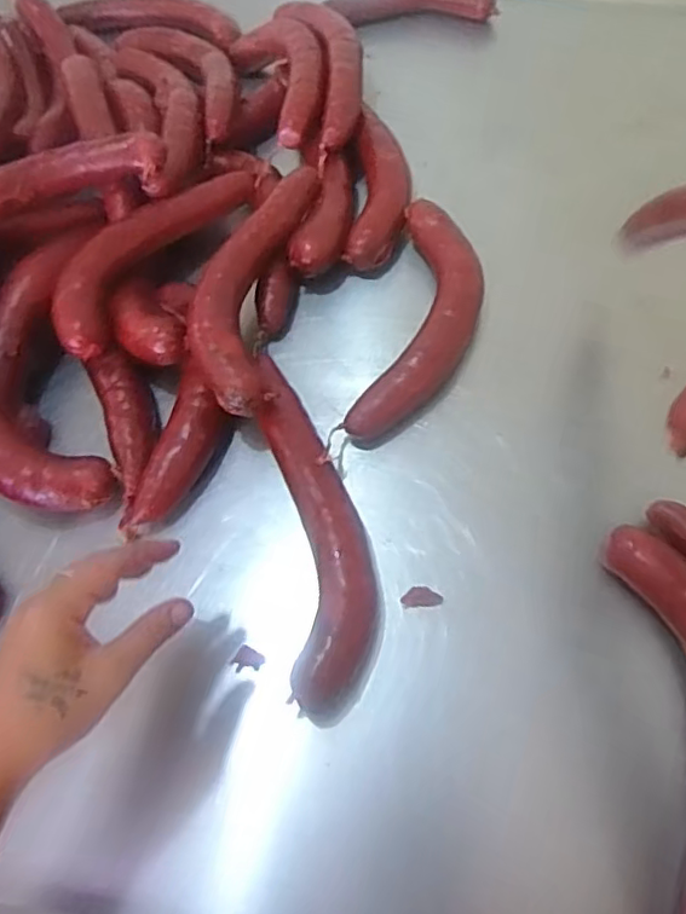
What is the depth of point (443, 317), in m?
0.592
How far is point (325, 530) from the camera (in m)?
0.494
